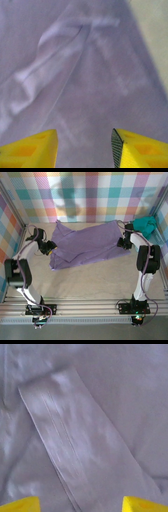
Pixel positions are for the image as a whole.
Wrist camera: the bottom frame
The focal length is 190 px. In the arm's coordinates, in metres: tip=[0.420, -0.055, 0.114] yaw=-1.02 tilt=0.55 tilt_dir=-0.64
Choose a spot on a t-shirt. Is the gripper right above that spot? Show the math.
T-shirt: at (143, 393)
Going straight down, the gripper lands at: (30, 452)
Gap right in the image ≈ 0.137 m
Gap up in the image ≈ 0.050 m
Image right, in the arm's axes = (cos(yaw), sin(yaw)) = (cos(-1.02), sin(-1.02)) = (0.523, -0.852)
Image up, in the arm's axes = (-sin(yaw), cos(yaw)) = (0.852, 0.523)
Move = gap right × image right + gap up × image up = 0.137 × (0.523, -0.852) + 0.050 × (0.852, 0.523) = (0.114, -0.091) m
Target = tip + move = (0.420, -0.055) + (0.114, -0.091) = (0.534, -0.146) m
Length of the move = √(0.114² + (-0.091)²) = 0.146 m
Lined up (within 0.02 m)? 0.146 ≥ 0.02, so no
